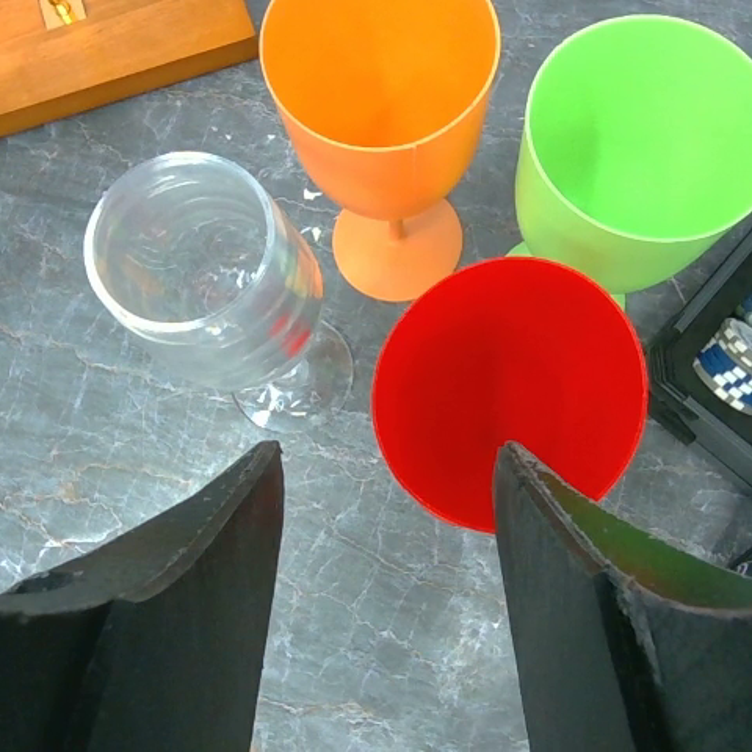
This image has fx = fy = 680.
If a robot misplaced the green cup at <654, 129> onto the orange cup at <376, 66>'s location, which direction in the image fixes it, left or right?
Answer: right
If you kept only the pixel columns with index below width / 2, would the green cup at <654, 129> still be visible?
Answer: no
